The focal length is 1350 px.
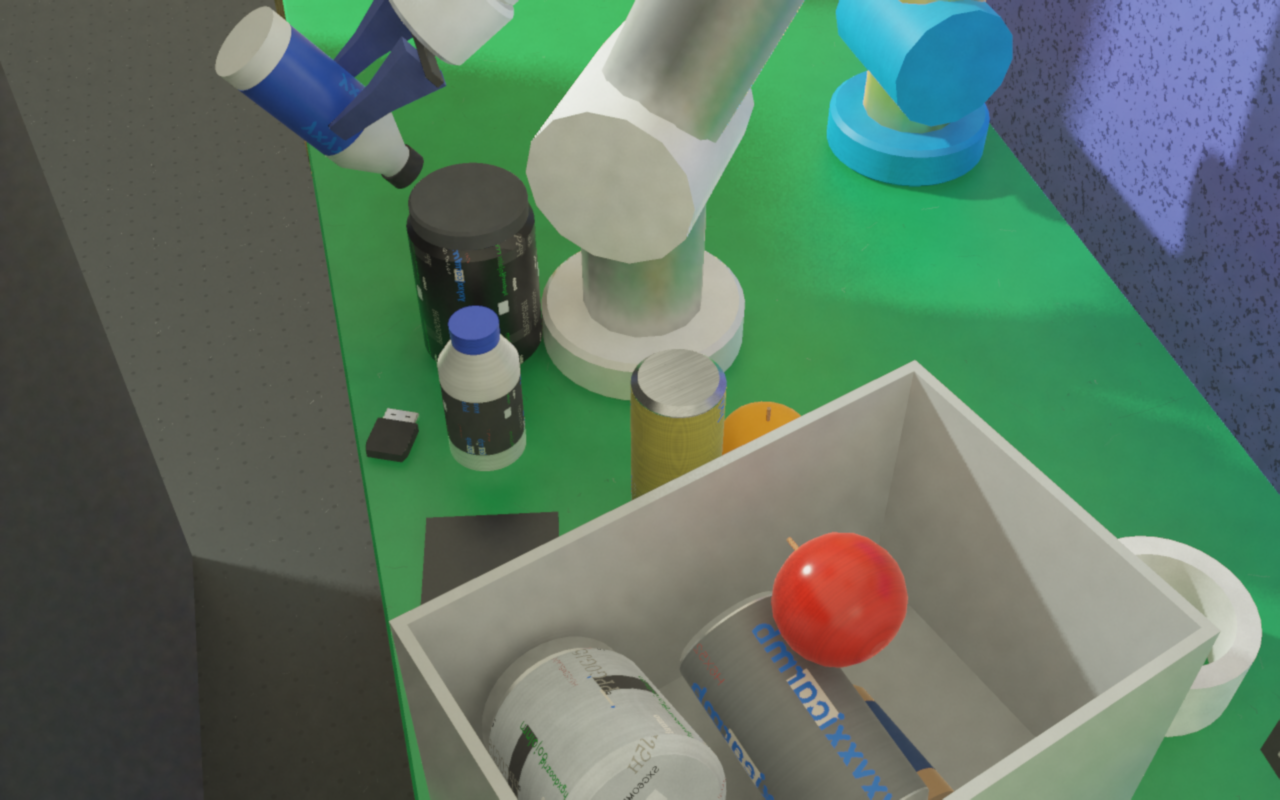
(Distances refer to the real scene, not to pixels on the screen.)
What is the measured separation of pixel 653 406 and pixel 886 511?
15.4cm

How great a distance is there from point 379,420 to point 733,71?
1.083 feet

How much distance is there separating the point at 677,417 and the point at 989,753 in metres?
0.25

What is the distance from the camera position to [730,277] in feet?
3.13

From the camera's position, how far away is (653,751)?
574 millimetres

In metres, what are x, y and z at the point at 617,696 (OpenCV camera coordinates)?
(-0.010, 0.132, 0.603)

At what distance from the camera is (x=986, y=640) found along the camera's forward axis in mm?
740

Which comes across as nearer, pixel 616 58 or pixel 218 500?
pixel 616 58

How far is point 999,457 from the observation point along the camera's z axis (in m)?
0.66

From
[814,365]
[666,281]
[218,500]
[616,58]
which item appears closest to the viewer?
[616,58]

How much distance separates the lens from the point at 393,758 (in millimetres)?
1707

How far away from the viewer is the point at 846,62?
3.977 ft

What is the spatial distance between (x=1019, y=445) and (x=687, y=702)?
11.68 inches

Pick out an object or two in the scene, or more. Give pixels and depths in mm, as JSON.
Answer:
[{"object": "jar", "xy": [475, 253], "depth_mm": 855}, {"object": "plug", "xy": [393, 435], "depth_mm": 885}]

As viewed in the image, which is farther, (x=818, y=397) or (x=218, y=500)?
(x=218, y=500)

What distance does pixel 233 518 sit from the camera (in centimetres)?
197.8

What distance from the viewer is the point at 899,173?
1.07 meters

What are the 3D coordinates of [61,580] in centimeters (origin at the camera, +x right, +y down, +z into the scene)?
(-51.6, 16.1, 120.6)
